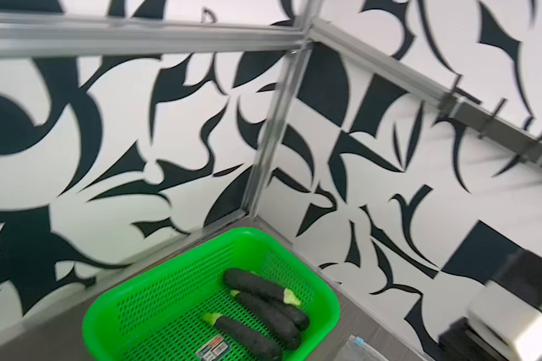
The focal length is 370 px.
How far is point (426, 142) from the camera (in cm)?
69.7
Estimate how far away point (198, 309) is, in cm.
66.1
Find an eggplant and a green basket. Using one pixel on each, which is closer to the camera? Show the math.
Eggplant: at (243, 281), depth ~ 68.7 cm
Green basket: at (145, 331), depth ~ 58.7 cm
Depths: 58.7 < 68.7
Closer: green basket
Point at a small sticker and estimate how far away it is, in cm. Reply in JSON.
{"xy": [214, 349], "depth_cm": 61.5}
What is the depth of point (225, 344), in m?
0.629
